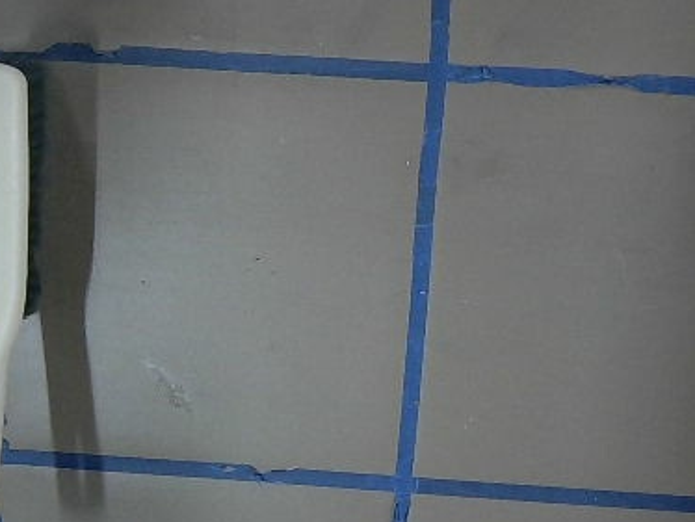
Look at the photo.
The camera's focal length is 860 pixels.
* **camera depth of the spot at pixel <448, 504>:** 51.5 centimetres.
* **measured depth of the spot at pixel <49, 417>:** 51.2 centimetres.
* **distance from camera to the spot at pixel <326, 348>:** 50.0 centimetres.
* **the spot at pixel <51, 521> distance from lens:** 52.3 centimetres.
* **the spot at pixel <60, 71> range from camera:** 47.6 centimetres.
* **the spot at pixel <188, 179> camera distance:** 48.5 centimetres.
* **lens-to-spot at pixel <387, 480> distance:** 51.3 centimetres.
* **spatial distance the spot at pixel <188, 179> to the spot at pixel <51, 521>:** 22.6 centimetres.
